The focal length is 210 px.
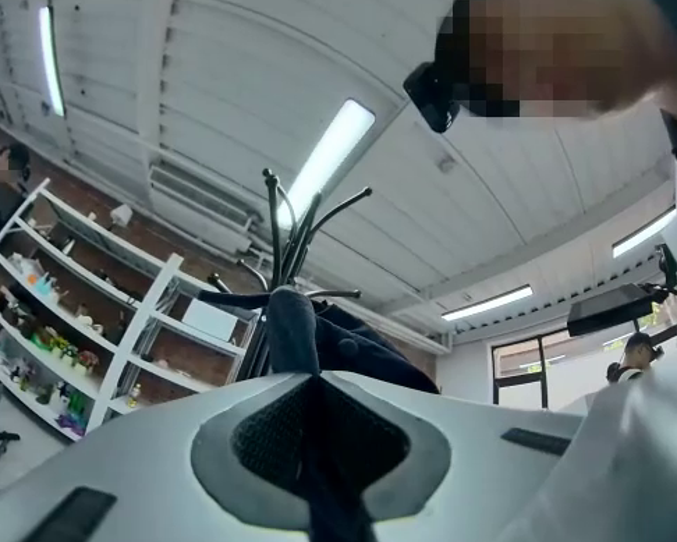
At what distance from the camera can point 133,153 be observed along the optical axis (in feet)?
5.431

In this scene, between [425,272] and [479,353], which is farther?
[479,353]

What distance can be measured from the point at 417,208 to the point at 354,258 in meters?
1.019

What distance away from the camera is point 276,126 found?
4.698 ft

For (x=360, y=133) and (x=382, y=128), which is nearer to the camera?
(x=360, y=133)

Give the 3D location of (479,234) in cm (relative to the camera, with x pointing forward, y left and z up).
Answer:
(198.1, -145.7, 36.5)

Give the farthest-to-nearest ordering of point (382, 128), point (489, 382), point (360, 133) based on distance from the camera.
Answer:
1. point (489, 382)
2. point (382, 128)
3. point (360, 133)

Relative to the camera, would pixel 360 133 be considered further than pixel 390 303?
No

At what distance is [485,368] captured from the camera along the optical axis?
3.370m

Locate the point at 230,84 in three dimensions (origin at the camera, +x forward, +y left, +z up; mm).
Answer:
(1146, 774, 1427)

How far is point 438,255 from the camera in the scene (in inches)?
93.22

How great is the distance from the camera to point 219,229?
2.128 metres

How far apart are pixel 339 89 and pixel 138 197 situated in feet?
9.217

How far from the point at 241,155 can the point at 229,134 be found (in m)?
0.227

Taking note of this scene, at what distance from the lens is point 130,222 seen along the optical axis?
6.268 feet

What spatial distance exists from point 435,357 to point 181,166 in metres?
5.459

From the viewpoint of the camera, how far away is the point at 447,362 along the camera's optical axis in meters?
4.001

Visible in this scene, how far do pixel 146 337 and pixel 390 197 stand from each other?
2809mm

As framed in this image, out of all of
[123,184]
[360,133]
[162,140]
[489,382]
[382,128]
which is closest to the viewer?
[360,133]

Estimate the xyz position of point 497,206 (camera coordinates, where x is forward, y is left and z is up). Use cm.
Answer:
(164.2, -143.6, 56.1)

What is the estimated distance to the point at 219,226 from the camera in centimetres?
209.0

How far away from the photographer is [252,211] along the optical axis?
5.766ft

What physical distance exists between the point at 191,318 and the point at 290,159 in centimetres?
166.7
